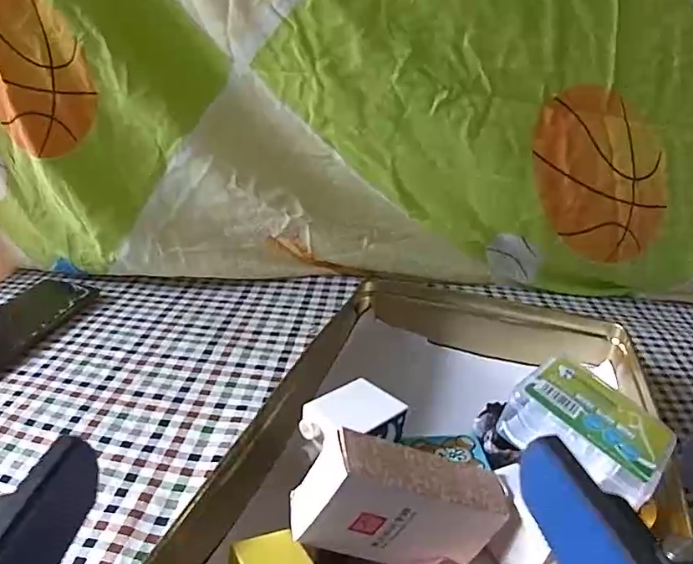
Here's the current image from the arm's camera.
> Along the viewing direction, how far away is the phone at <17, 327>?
roughly 34.8 centimeters
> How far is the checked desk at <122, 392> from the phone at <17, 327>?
roughly 13.4 centimeters
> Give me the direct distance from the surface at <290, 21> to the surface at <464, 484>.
roughly 34.4 centimeters
